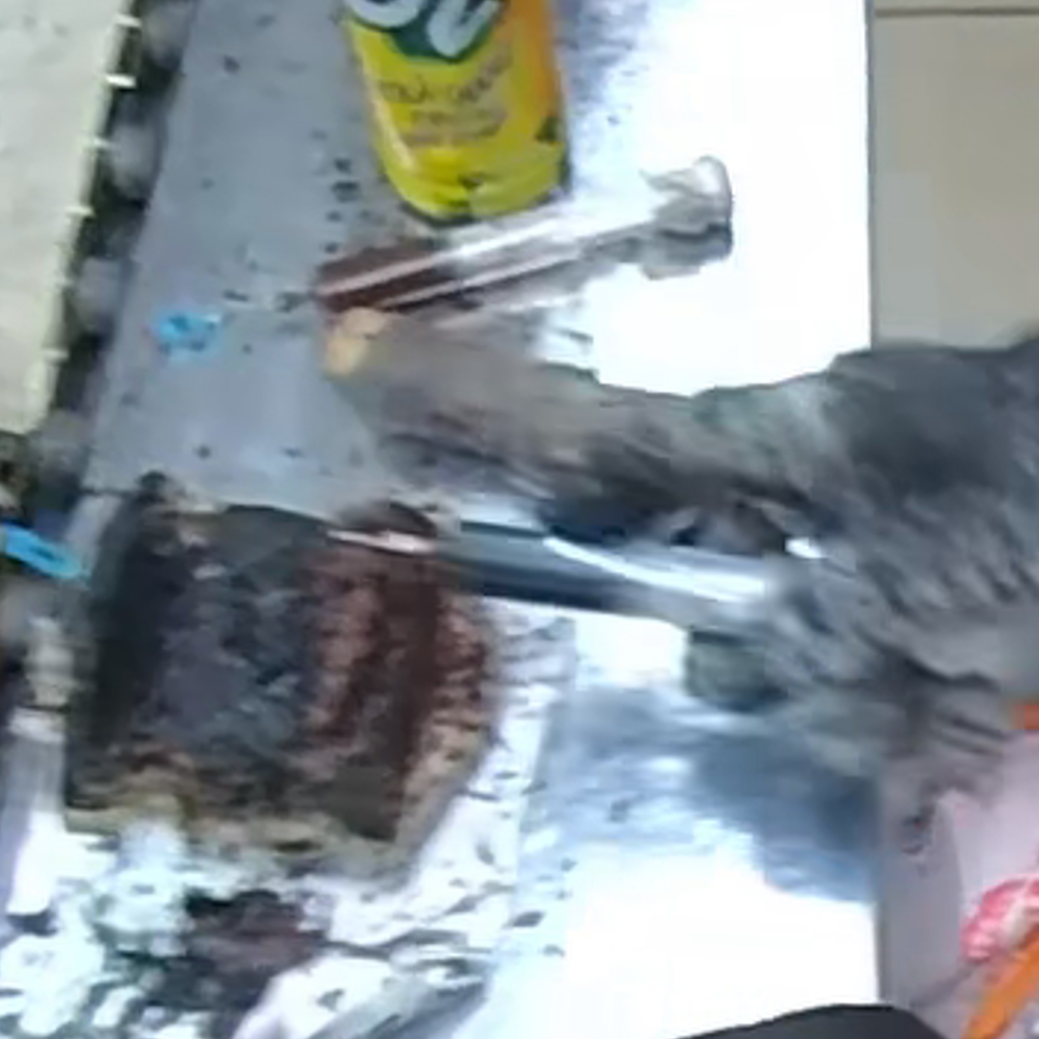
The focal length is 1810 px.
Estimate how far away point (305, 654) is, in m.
0.411
